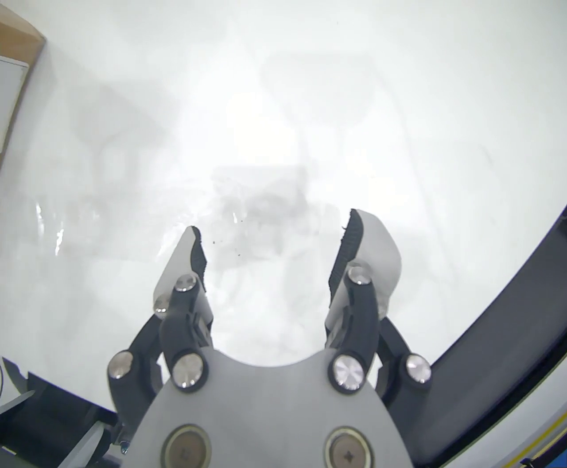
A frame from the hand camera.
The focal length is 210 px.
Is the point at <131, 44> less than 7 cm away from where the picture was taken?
no
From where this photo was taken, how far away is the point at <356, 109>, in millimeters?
~132 mm
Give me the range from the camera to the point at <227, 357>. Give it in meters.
~0.060 m
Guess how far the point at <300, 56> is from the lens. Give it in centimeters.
~12.4 cm
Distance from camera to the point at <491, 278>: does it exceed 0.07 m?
yes
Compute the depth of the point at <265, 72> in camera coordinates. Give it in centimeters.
~12.4 cm
